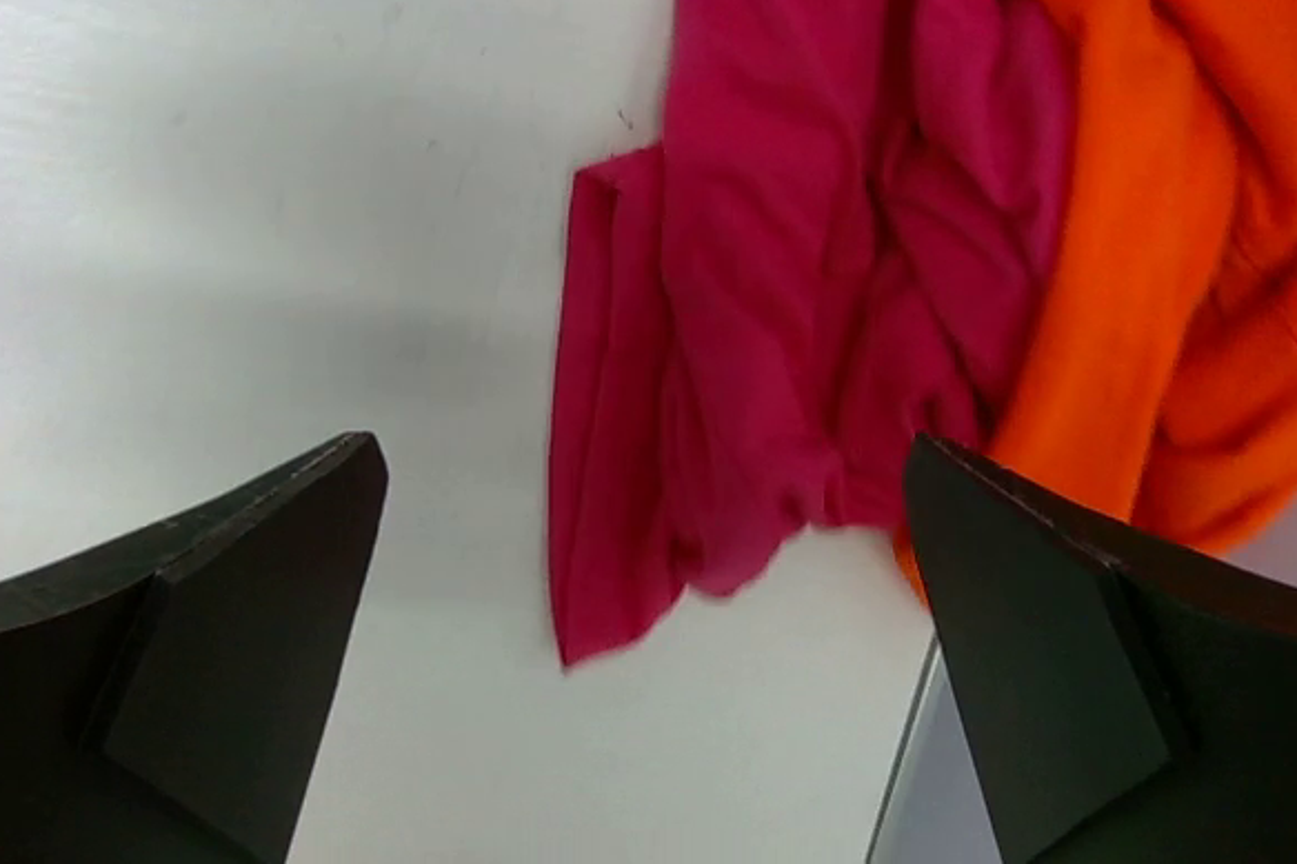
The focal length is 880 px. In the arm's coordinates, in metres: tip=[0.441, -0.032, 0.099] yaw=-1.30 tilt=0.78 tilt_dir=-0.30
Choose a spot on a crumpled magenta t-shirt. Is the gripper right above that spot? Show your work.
Crumpled magenta t-shirt: pixel (800, 243)
Where the gripper would land: (479, 340)
Offset right in the image ≈ 0.082 m
Offset up in the image ≈ 0.023 m
Image right, in the arm's axes = (cos(yaw), sin(yaw)) = (cos(-1.30), sin(-1.30)) = (0.267, -0.964)
Image up, in the arm's axes = (-sin(yaw), cos(yaw)) = (0.964, 0.267)
Move = offset right × image right + offset up × image up = 0.082 × (0.267, -0.964) + 0.023 × (0.964, 0.267) = (0.044, -0.073) m
New position = tip + move = (0.441, -0.032) + (0.044, -0.073) = (0.485, -0.105) m
Distance to move = √(0.044² + (-0.073)²) = 0.085 m
Lined up (within 0.02 m)? 0.085 ≥ 0.02, so no
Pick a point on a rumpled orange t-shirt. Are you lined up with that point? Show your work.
Rumpled orange t-shirt: pixel (1178, 132)
Where the gripper would land: (479, 340)
Offset right in the image ≈ 0.169 m
Offset up in the image ≈ 0.052 m
Image right, in the arm's axes = (cos(yaw), sin(yaw)) = (cos(-1.30), sin(-1.30)) = (0.267, -0.964)
Image up, in the arm's axes = (-sin(yaw), cos(yaw)) = (0.964, 0.267)
Move = offset right × image right + offset up × image up = 0.169 × (0.267, -0.964) + 0.052 × (0.964, 0.267) = (0.095, -0.149) m
New position = tip + move = (0.441, -0.032) + (0.095, -0.149) = (0.536, -0.181) m
Distance to move = √(0.095² + (-0.149)²) = 0.177 m
Lined up (within 0.02 m)? 0.177 ≥ 0.02, so no
